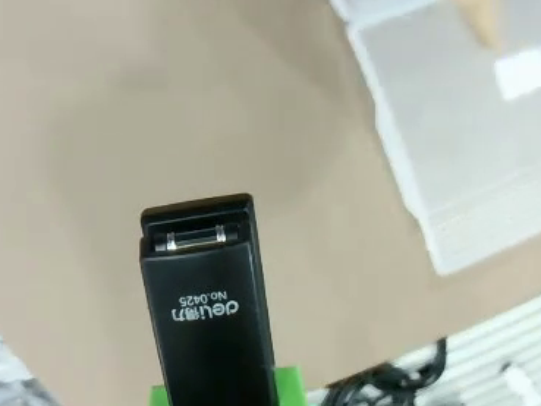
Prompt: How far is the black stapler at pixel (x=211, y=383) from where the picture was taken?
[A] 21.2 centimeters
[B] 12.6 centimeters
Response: B

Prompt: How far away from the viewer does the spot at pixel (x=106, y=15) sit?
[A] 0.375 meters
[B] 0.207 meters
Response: A

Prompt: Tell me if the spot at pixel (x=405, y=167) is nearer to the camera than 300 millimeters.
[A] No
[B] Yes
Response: A

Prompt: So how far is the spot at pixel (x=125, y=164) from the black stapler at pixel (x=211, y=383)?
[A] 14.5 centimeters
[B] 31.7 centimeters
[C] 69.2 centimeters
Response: B

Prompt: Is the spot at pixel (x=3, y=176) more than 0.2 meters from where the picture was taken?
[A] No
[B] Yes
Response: B

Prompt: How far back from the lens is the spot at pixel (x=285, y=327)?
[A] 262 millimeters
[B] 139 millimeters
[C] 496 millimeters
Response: C

